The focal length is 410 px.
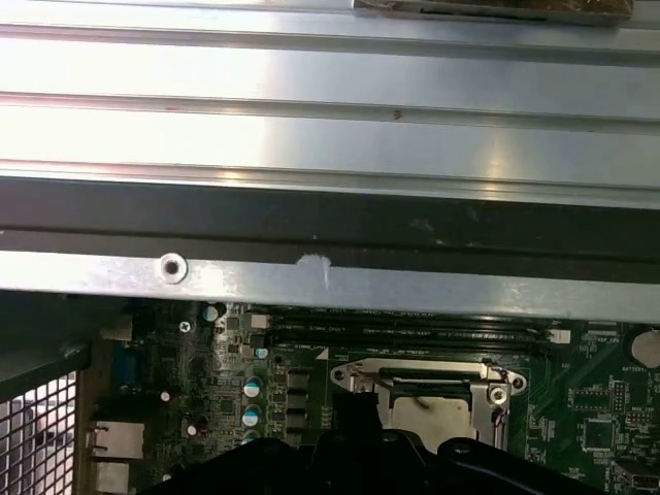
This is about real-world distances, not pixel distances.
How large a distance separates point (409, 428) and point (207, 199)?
182mm

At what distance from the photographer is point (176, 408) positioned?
215mm

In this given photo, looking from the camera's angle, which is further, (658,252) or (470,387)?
(470,387)

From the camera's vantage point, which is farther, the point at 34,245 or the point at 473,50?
the point at 473,50

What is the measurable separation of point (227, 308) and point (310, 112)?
122 mm

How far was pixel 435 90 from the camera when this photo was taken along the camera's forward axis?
9.48 inches

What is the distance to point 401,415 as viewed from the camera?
207 mm

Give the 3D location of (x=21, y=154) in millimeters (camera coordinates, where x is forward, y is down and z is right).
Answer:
(236, -57, -179)

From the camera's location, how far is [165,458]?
21.4 centimetres

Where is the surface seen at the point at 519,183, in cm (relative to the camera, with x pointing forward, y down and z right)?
(23.8, -4.0, 11.2)

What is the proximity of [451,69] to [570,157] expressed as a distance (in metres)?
0.087

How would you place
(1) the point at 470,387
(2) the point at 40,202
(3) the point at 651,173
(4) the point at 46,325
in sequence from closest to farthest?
1. (2) the point at 40,202
2. (4) the point at 46,325
3. (1) the point at 470,387
4. (3) the point at 651,173

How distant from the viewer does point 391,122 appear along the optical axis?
0.792 feet

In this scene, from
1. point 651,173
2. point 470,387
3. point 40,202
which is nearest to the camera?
point 40,202

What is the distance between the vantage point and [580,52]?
9.50 inches

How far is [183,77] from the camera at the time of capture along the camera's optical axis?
23.7cm

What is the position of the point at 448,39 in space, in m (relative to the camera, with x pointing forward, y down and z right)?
(0.239, -0.125, 0.071)

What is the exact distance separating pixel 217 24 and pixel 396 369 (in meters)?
0.220

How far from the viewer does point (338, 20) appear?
0.783 ft

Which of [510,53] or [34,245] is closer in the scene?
[34,245]

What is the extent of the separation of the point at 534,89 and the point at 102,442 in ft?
0.975

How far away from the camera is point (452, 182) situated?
0.239 m
